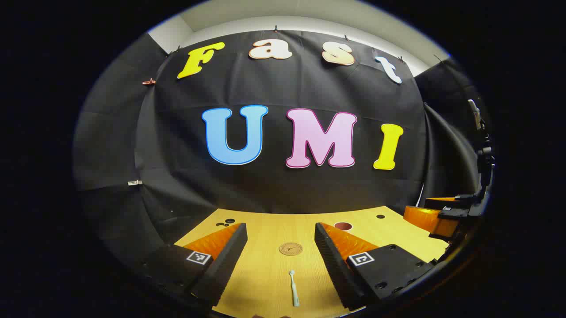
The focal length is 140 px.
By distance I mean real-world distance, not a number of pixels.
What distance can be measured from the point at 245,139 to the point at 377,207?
889 mm

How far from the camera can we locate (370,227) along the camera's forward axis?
0.50 m

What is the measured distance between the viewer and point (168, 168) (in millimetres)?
584

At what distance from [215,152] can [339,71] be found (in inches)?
31.83

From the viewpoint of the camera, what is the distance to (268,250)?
1.343 ft

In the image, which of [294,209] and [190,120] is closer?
[190,120]

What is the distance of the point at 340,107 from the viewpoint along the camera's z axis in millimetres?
628

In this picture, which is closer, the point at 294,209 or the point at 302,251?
the point at 302,251

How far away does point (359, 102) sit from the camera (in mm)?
616

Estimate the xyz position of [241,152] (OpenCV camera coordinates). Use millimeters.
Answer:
(-190, -56, 631)

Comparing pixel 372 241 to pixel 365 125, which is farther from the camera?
pixel 365 125

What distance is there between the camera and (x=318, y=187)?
28.37 inches

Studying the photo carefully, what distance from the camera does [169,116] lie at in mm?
546

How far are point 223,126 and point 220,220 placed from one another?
20.27 inches

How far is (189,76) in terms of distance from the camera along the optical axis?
0.54 m

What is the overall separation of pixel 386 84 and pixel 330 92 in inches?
15.49

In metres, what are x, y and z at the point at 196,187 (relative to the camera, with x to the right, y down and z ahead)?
(-0.471, 0.151, 0.665)

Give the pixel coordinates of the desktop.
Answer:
(265,278)
